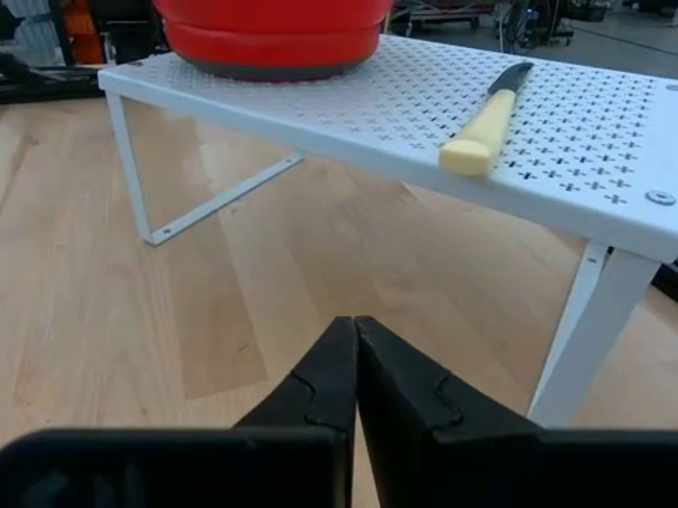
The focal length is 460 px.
> Pick the farther one: the surface at [356, 191] or the surface at [456, 270]. Use a full sentence.
For the surface at [356, 191] versus the surface at [456, 270], the deeper object is the surface at [356, 191].
> In terms of depth, which comes first from the camera: the surface at [383, 216] or the surface at [170, 72]? Use a full sentence.
Comparing how far the surface at [383, 216] and the surface at [170, 72] are from the camera, the nearer is the surface at [170, 72].
> Which of the two, the surface at [403, 374] or the surface at [44, 223], is further from the camera? Use a full sentence.
Given the surface at [403, 374] and the surface at [44, 223], the farther one from the lens is the surface at [44, 223].
